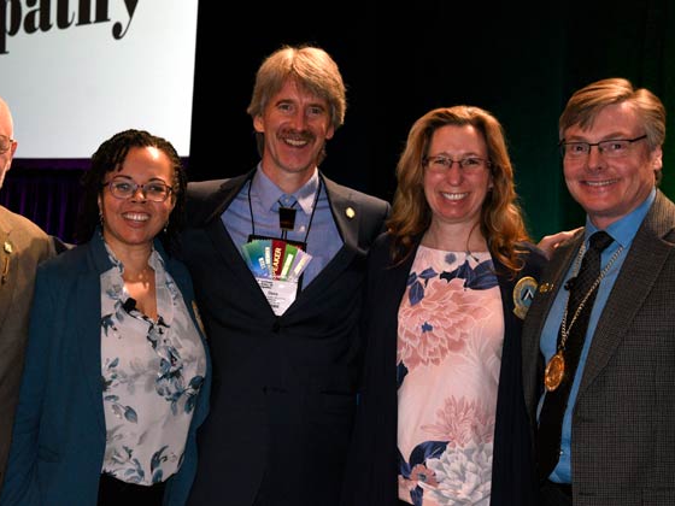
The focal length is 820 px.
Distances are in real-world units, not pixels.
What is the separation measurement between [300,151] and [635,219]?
1.16 metres

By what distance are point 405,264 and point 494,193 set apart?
1.24 ft

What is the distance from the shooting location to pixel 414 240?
273 cm

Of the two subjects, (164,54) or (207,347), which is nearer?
(207,347)

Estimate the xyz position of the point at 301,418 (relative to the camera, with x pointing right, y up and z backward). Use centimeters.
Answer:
(-11, -53, -261)

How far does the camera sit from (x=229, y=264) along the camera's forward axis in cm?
266

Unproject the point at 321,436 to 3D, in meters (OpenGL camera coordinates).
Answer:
(-0.05, -0.59, -2.64)

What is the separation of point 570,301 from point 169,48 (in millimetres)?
3539

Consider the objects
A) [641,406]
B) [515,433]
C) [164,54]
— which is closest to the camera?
[641,406]

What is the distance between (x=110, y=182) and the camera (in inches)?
96.9

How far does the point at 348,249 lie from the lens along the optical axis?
2.78 meters

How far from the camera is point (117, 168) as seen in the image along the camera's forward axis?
8.07 ft

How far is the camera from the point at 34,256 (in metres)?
2.45

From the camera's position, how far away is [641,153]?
7.32 ft

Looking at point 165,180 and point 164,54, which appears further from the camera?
point 164,54

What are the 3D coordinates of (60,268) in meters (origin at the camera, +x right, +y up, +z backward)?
(-0.82, -0.04, -2.36)

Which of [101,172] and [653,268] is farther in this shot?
[101,172]

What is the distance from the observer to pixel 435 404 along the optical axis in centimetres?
244

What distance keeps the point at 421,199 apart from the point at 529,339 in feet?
2.09

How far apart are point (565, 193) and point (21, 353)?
3.41 meters

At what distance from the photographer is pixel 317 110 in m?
2.96

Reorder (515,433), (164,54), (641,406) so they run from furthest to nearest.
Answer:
(164,54) → (515,433) → (641,406)

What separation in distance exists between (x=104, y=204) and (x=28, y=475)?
0.83 metres
